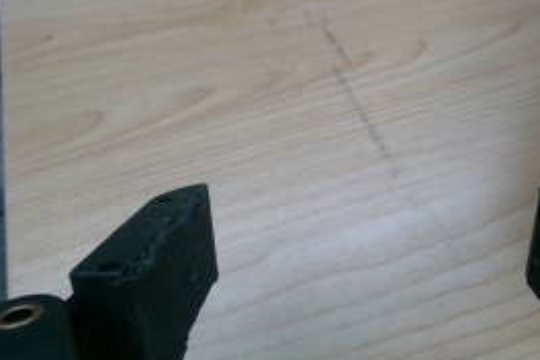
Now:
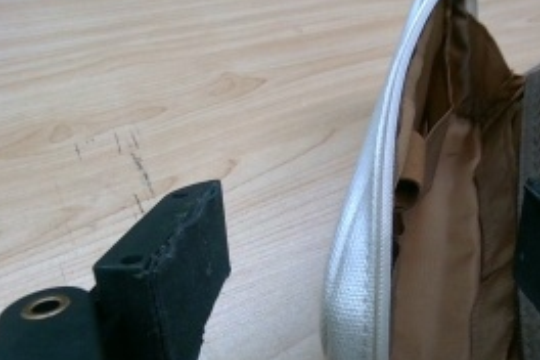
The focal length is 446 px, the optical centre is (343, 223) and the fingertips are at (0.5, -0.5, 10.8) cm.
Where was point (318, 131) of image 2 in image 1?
[504, 22]
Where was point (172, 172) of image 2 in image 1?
[365, 48]
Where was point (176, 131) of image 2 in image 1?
[363, 11]
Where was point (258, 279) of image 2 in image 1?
[464, 152]
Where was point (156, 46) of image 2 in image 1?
out of view
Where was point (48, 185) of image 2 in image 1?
[250, 50]
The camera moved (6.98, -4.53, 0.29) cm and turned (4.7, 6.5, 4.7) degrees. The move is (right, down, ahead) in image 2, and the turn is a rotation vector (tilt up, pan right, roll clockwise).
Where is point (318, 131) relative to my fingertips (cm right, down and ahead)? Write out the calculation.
Same point in image 1: (504, 22)
Lens distortion: small
With the camera's turn undone = (504, 22) rotated by (-4.7, -6.5, -4.7) degrees = (430, 60)
Shift in x = 430 - 318 = 112 px
Pixels from centre = 430 - 343 = 87 px
Depth = (focal length * move right - pixels from centre * move ahead) / shift = (446 * 6.98 - 87 * 0.29) / 112 = (3113.08 - 25.23) / 112 = 3087.85 / 112 = 27.6 cm
Right of the camera = (x - centre x) * depth / focal length = (318 - 343) * 27.6 / 446 = -1.5 cm
Down from the camera = (y - centre y) * depth / focal length = (131 - 223) * 27.6 / 446 = -5.7 cm
From the fingertips = (right, down, depth) - fingertips = (-1.5, -5.7, 27.6) - (0.5, -0.5, 10.8) = (-2.0, -5.2, 16.8) cm
Between the fingers? no
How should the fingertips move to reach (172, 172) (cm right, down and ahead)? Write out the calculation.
Same point in image 1: (365, 48)
Lens distortion: small
With the camera's turn undone = (365, 48) rotated by (-4.7, -6.5, -4.7) degrees = (302, 89)
Shift in x = 302 - 172 = 130 px
Pixels from centre = 302 - 343 = -41 px
Depth = (focal length * move right - pixels from centre * move ahead) / shift = (446 * 6.98 - (-41) * 0.29) / 130 = (3113.08 - (-11.89)) / 130 = 3124.97 / 130 = 24.0 cm
Right of the camera = (x - centre x) * depth / focal length = (172 - 343) * 24.0 / 446 = -9.2 cm
Down from the camera = (y - centre y) * depth / focal length = (172 - 223) * 24.0 / 446 = -2.7 cm
From the fingertips = (right, down, depth) - fingertips = (-9.2, -2.7, 24.0) - (0.5, -0.5, 10.8) = (-9.7, -2.2, 13.2) cm
Between the fingers? no
